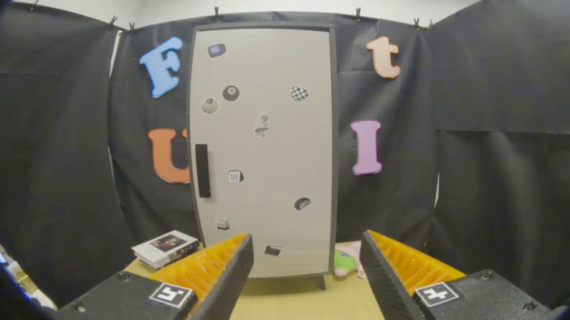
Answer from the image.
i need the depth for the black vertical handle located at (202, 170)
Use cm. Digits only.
55.5
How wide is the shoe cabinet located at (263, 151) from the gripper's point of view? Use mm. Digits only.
381
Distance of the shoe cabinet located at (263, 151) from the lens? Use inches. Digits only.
22.7
